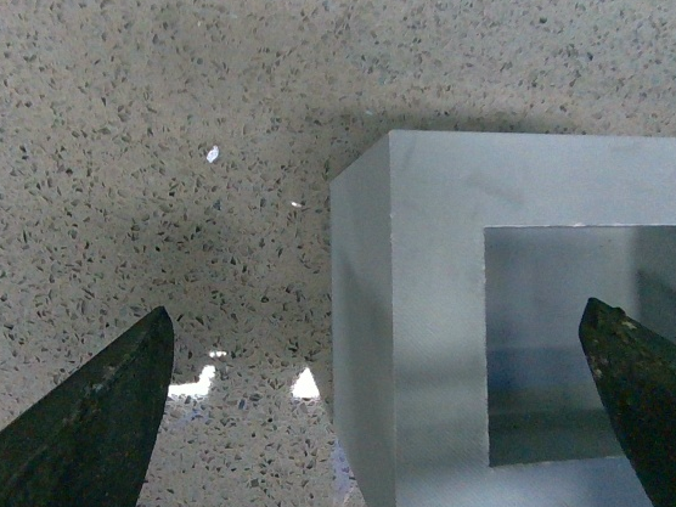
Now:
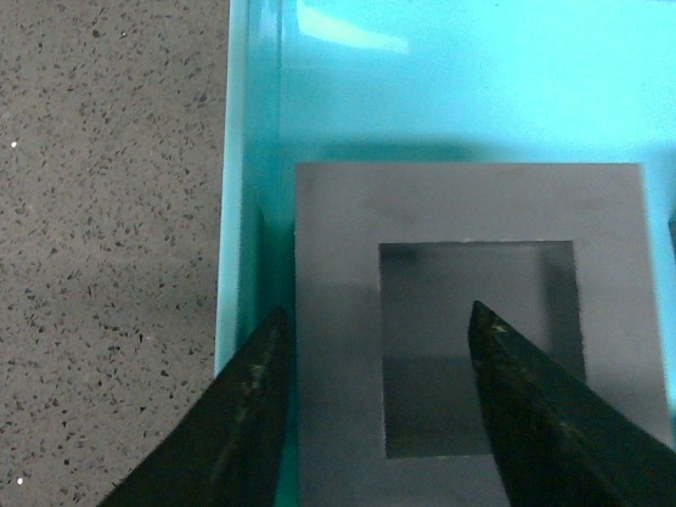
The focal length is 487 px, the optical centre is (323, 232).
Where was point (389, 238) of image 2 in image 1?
moved
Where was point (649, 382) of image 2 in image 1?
out of view
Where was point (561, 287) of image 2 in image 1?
moved
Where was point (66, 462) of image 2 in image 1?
out of view
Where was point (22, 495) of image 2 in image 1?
out of view
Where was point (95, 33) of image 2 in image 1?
out of view
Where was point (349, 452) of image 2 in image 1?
moved
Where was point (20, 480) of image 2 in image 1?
out of view
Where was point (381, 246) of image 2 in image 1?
moved
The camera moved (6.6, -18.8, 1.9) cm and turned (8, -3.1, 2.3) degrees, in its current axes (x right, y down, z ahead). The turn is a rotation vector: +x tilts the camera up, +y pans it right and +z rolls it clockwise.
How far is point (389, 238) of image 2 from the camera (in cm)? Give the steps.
In image 1: it moved, so can't triangulate
Depth by eye: about 11.6 cm
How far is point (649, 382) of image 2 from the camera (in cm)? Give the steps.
In image 1: out of view, so can't triangulate
Depth by eye: about 11.3 cm
